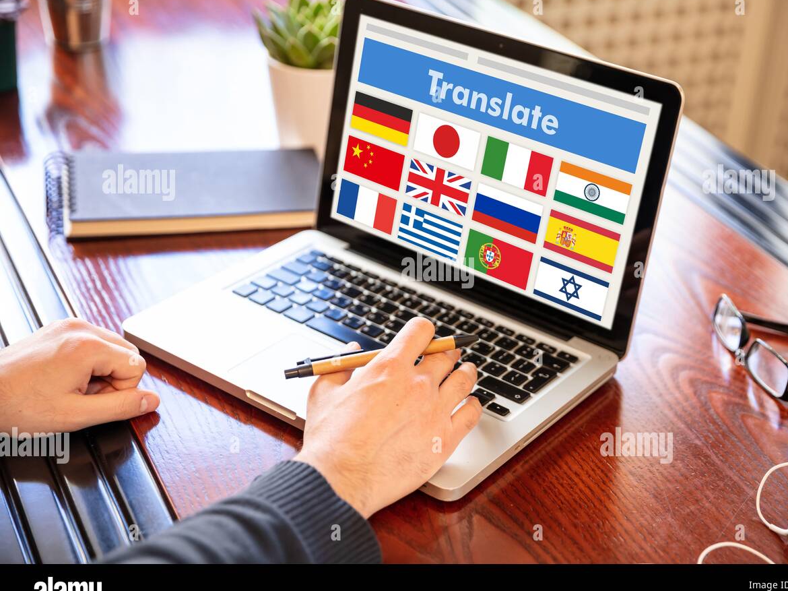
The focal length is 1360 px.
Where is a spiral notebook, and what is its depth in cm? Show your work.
Position in the image: (178, 192)
Opposite edges: (47, 195), (315, 187)
Size in pixels = √((315 − 47)² + (195 − 187)²) = 268 px
Actual size ≈ 24.0 cm
Depth = focal length × actual size / size in pixels = 1360 × 24.0 / 268 = 121.8 cm
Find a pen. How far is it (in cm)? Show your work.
Position in the image: (366, 358)
Opposite edges: (283, 372), (476, 338)
Size in pixels = √((476 − 283)² + (372 − 338)²) = 196 px
Actual size ≈ 13.6 cm
Depth = focal length × actual size / size in pixels = 1360 × 13.6 / 196 = 94.4 cm
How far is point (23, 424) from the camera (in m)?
0.932
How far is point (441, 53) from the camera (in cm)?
105.7
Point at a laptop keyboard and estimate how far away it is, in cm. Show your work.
Position in the image: (391, 308)
Opposite edges: (260, 274), (560, 374)
Size in pixels = √((560 − 260)² + (374 − 274)²) = 316 px
Actual size ≈ 24.3 cm
Depth = focal length × actual size / size in pixels = 1360 × 24.3 / 316 = 104.6 cm
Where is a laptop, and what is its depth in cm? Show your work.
Position in the image: (452, 229)
Opposite edges: (202, 378), (679, 88)
Size in pixels = √((679 − 202)² + (378 − 88)²) = 558 px
Actual size ≈ 42.6 cm
Depth = focal length × actual size / size in pixels = 1360 × 42.6 / 558 = 103.8 cm
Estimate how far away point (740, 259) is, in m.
1.188
